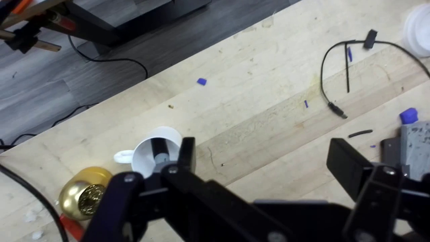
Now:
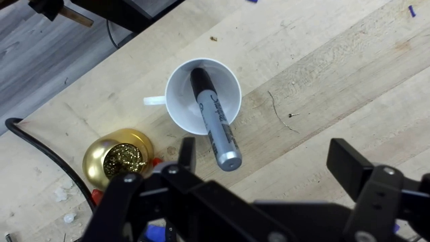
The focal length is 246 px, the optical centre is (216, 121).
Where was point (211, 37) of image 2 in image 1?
[168, 105]
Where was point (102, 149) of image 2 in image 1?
[76, 188]
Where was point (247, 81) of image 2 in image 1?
hidden
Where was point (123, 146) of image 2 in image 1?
[93, 186]
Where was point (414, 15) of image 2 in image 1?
[307, 106]
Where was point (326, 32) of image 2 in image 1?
[251, 111]
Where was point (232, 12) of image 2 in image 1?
[186, 90]
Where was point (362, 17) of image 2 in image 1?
[275, 103]
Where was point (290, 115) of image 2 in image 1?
[222, 165]
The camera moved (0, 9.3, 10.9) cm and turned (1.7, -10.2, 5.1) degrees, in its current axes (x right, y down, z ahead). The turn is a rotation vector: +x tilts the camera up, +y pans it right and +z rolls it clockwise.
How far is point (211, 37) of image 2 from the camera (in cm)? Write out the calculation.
Match in image 1: (168, 105)
Lens distortion: small
With the camera's turn undone = (168, 105) rotated by (-1.7, 10.2, -5.1) degrees = (211, 115)
Disparity in y = 115 - 37 = 78 px
Pixels from centre = 115 - 121 = -6 px
Depth = (focal length * move down - pixels from centre * move ahead) / disparity = (246 * 9.3 - (-6) * 10.9) / 78 = (2287.8 - (-65.4)) / 78 = 2353.2 / 78 = 30.2 cm
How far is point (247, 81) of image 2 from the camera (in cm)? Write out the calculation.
Match in image 1: hidden, so can't triangulate
Depth by eye ≈ 31.0 cm
